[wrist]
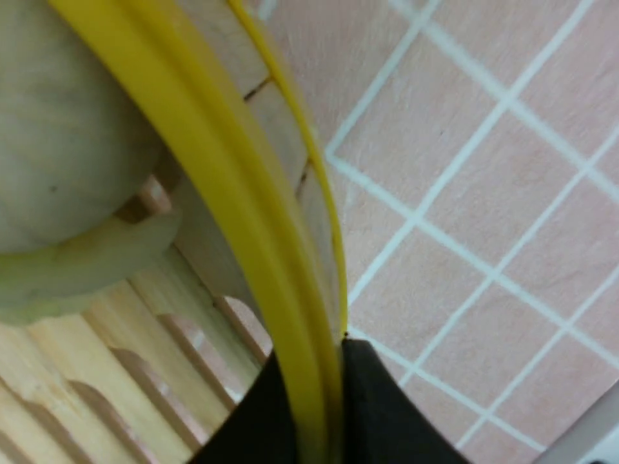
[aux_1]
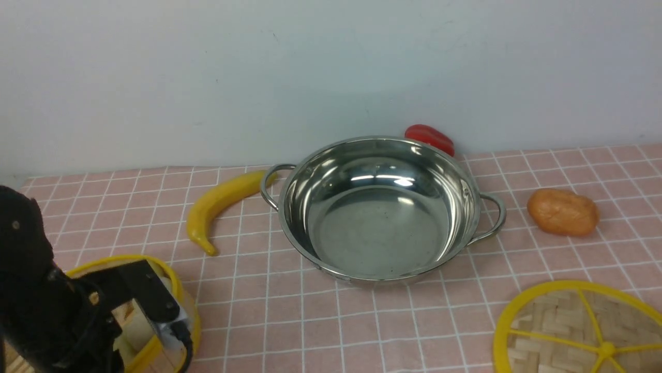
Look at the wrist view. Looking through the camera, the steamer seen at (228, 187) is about 7 cm away.
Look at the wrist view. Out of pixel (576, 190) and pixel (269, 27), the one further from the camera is pixel (576, 190).
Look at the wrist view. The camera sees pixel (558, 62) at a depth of 19 cm.
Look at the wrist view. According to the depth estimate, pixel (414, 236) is 20 cm from the camera.
